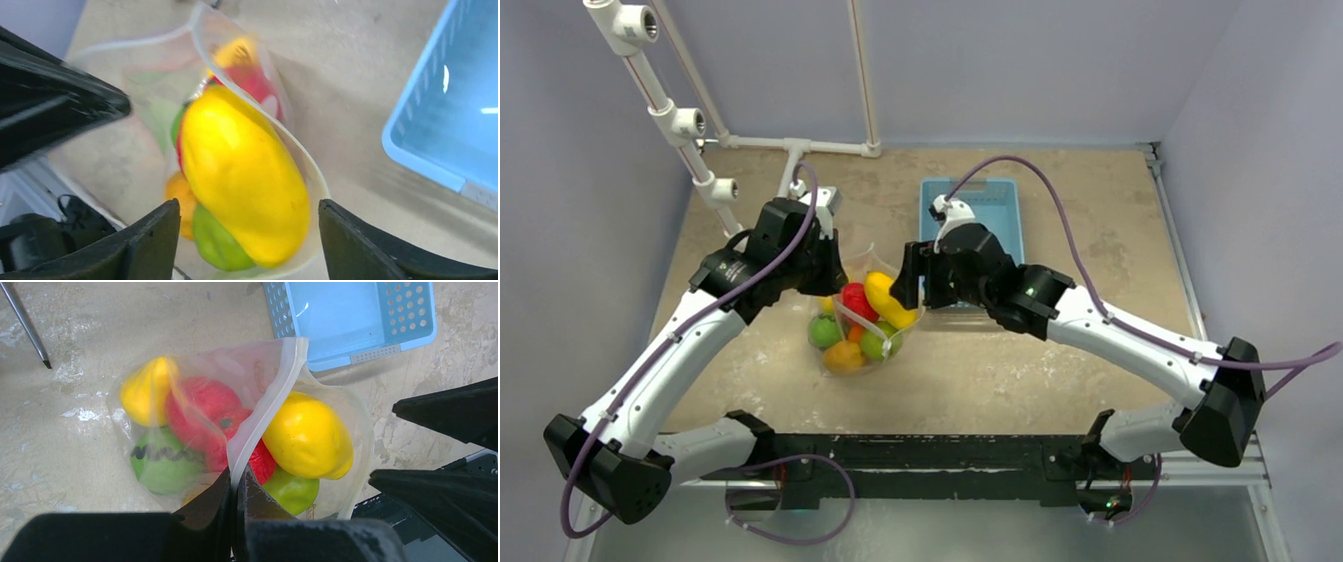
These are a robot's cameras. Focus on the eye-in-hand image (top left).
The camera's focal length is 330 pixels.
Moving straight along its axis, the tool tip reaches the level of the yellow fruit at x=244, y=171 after 34 millimetres.
